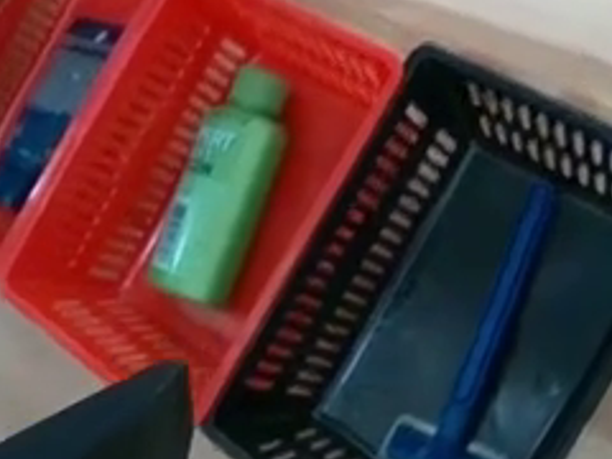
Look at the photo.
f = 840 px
### Tell me how wide the green bottle at (212, 218) is. In inches, please. Leave out the unit.
1.3

### the depth at the green bottle at (212, 218) in inches? Leave out the unit.
13.1

### Depth of the black basket at (365, 335) from the viewer in inches? Leave out the unit.
12.8

